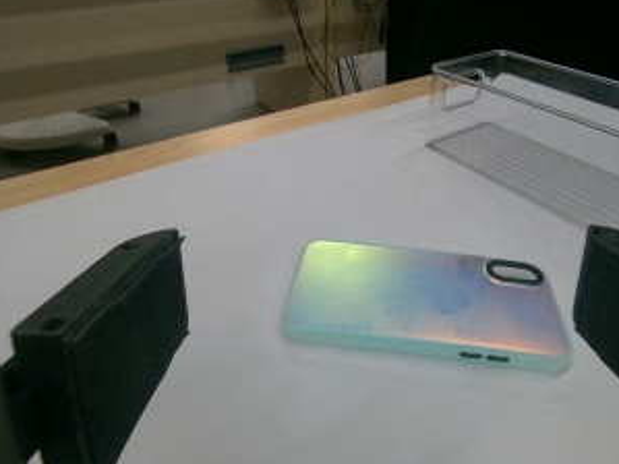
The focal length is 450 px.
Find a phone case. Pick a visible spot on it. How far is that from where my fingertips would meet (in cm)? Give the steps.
Where the fingertips would meet: at (372, 251), depth ≈ 11.4 cm
Phone case: at (427, 307), depth ≈ 24.1 cm
Ahead = object depth − fingertip depth = 24.1 − 11.4 = 12.7 cm
Right of the fingertips ≈ 4.0 cm
Down from the fingertips ≈ 3.9 cm
Total distance = √(ahead² + right² + down²) = √(12.7² + 4.0² + 3.9²) = 13.9 cm
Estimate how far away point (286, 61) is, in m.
1.562
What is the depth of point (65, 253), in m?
0.290
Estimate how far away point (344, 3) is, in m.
1.561
